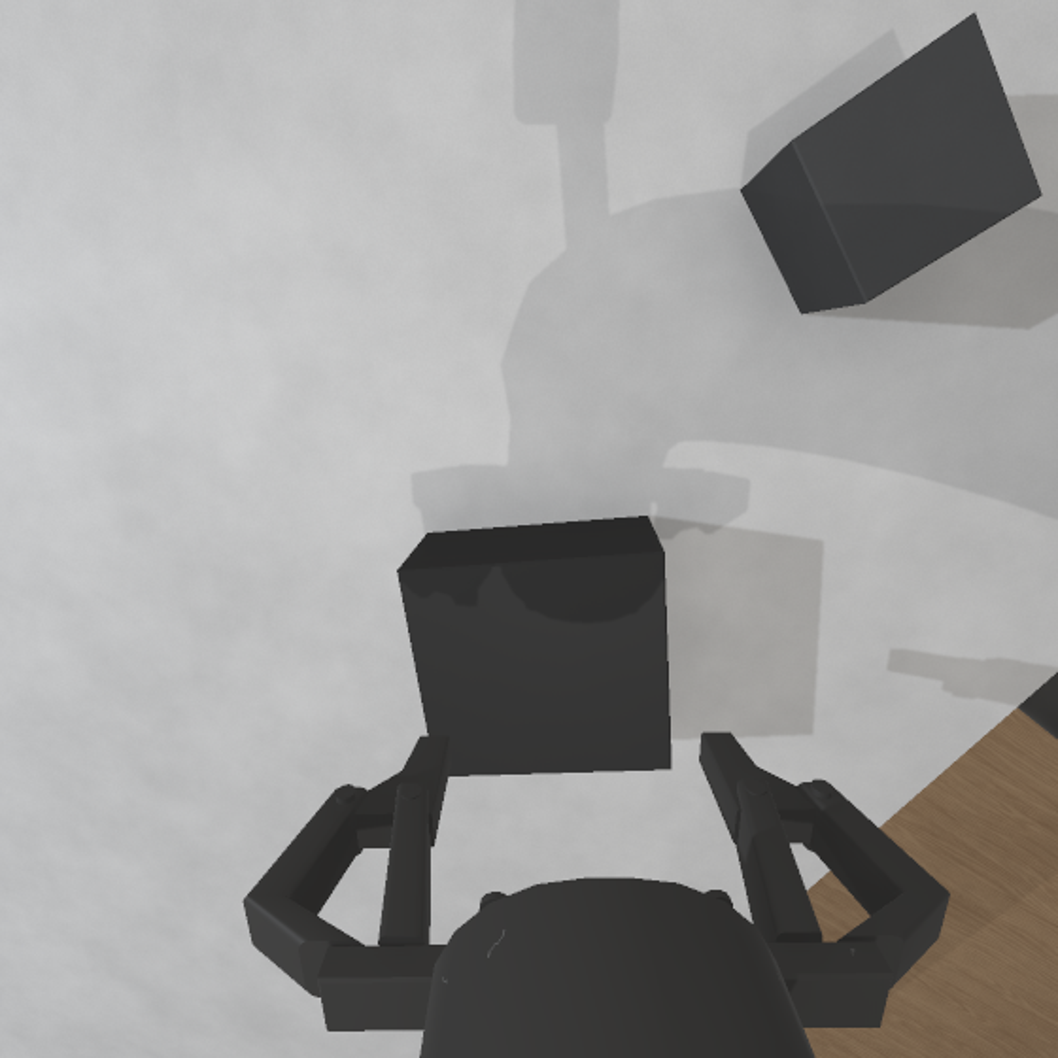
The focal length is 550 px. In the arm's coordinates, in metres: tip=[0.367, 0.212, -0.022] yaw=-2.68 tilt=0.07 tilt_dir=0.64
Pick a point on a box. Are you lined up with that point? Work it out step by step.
Box: at (543, 647)
Spot straight below the gripper: (574, 637)
Gap right in the picture ≈ -0.012 m
Gap up in the picture ≈ -0.004 m
Picture right, in the arm's axes = (cos(yaw), sin(yaw)) = (cos(-2.68), sin(-2.68)) = (-0.895, -0.445)
Picture up, in the arm's axes = (-sin(yaw), cos(yaw)) = (0.445, -0.895)
Move = gap right × picture right + gap up × picture up = -0.012 × (-0.895, -0.445) + (-0.004) × (0.445, -0.895) = (0.009, 0.009) m
Target = tip + move = (0.367, 0.212) + (0.009, 0.009) = (0.376, 0.221) m
Length of the move = √(0.009² + 0.009²) = 0.013 m
Lined up (within 0.02 m)? 0.013 < 0.02, so yes
